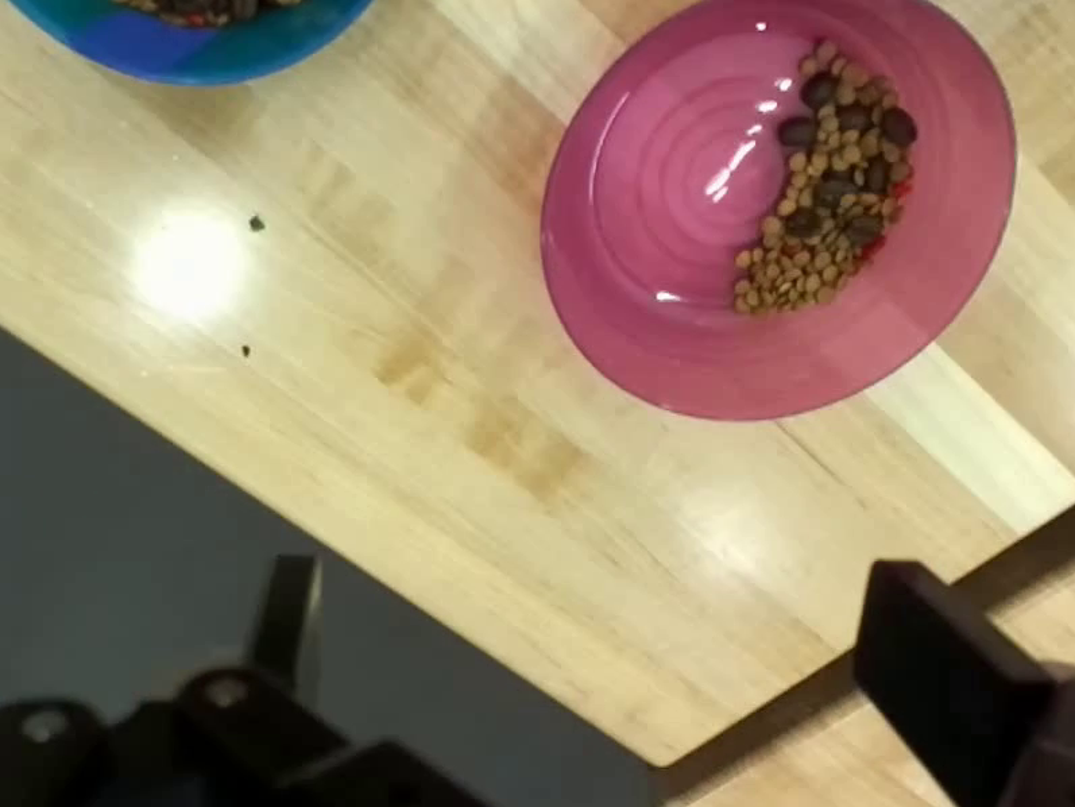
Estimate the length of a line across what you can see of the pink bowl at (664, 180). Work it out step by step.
Real span ≈ 12.7 cm
Edges: (544, 209), (1009, 209)
Span in pixels = 1009 - 544 = 465 px
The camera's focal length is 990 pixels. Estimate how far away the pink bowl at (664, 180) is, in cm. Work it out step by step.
Depth = focal length · real span / span in pixels = 990 · 12.7 / 465 = 27.0 cm
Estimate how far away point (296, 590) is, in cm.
14.0
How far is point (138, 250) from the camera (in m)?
0.329
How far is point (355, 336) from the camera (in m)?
0.341
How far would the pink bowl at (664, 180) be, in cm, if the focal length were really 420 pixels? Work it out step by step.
Depth = focal length · real span / span in pixels = 420 · 12.7 / 465 = 11.5 cm
